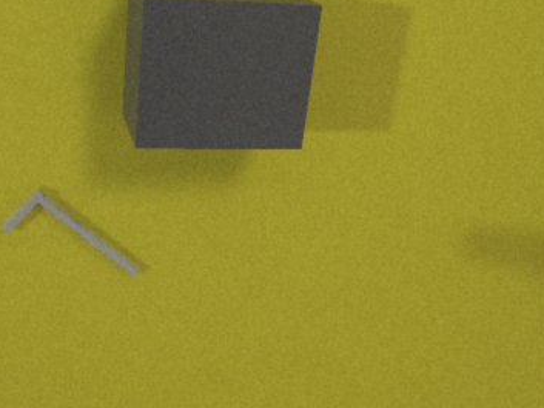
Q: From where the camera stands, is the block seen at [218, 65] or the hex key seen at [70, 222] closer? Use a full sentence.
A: In the comparison between the block seen at [218, 65] and the hex key seen at [70, 222], the closer to the camera is the block.
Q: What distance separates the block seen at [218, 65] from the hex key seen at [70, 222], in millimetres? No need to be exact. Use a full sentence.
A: The vector from the block seen at [218, 65] to the hex key seen at [70, 222] has a length of 58 millimetres.
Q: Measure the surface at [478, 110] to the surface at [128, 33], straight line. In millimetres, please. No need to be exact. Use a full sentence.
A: The distance of the surface at [478, 110] from the surface at [128, 33] is about 100 millimetres.
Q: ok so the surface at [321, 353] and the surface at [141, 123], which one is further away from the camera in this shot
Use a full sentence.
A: In this photo, of the surface at [321, 353] and the surface at [141, 123], the more distant one is the surface at [321, 353].
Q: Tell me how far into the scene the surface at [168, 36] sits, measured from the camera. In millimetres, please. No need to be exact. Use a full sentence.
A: The camera sees the surface at [168, 36] at a depth of 147 millimetres.
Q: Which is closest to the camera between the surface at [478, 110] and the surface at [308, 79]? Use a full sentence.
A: Looking at the surface at [478, 110] and the surface at [308, 79], what sits nearer the lens is the surface at [308, 79].
